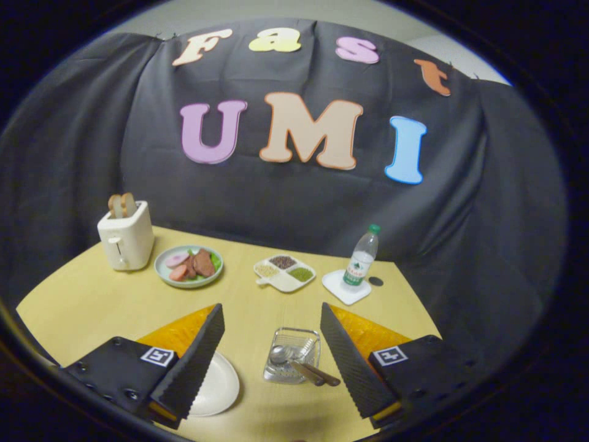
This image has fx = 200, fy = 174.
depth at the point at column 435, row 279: 72 cm
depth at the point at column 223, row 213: 78 cm
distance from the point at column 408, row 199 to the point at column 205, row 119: 88 cm
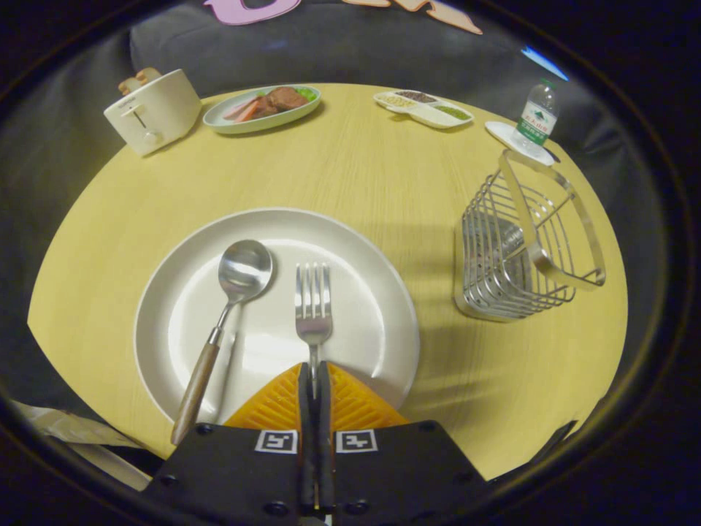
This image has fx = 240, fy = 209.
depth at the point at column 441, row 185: 26 cm
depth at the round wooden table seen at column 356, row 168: 26 cm
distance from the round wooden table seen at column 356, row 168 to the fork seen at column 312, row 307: 19 cm
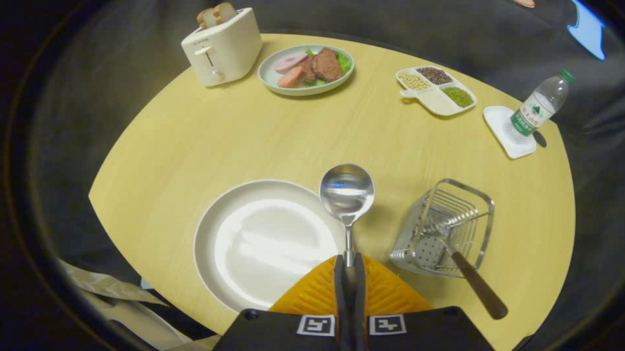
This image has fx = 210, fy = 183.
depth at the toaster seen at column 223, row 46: 34 cm
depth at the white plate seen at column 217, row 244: 27 cm
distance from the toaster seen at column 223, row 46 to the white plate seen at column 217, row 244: 42 cm
